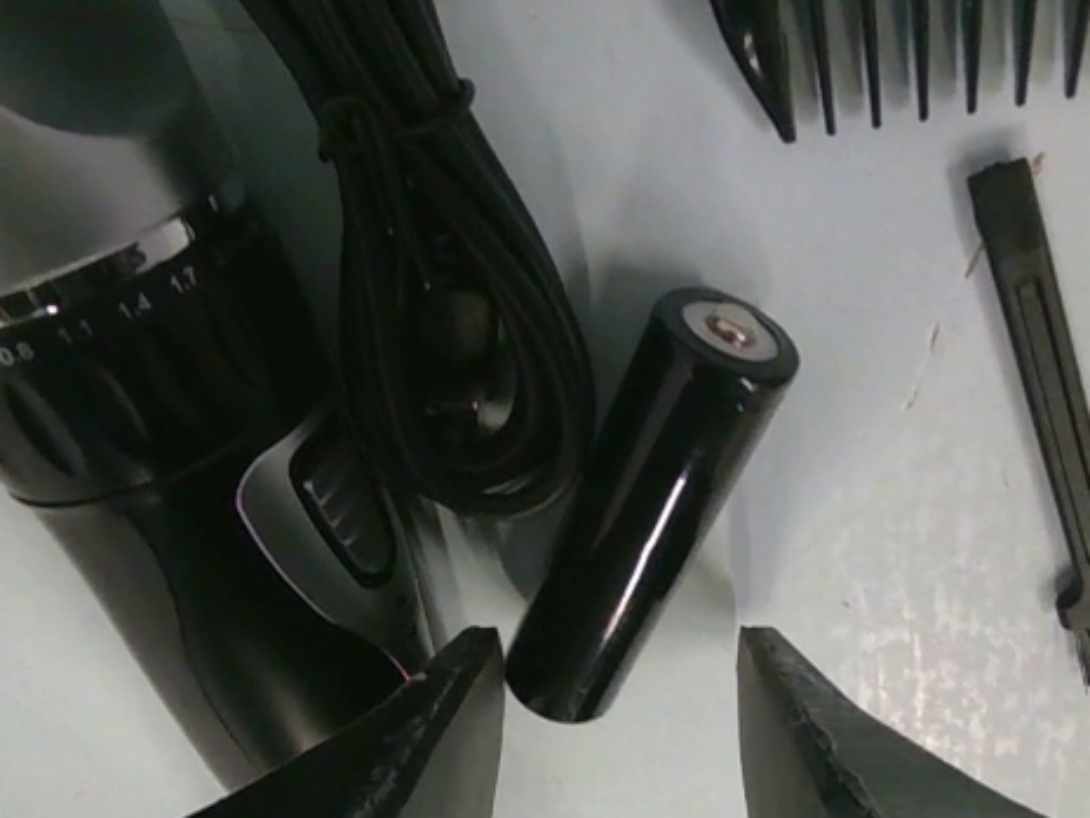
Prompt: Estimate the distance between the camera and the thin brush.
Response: 12.6 centimeters.

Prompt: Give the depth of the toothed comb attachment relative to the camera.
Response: 9.8 centimeters.

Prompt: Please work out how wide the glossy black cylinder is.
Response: 1.6 centimeters.

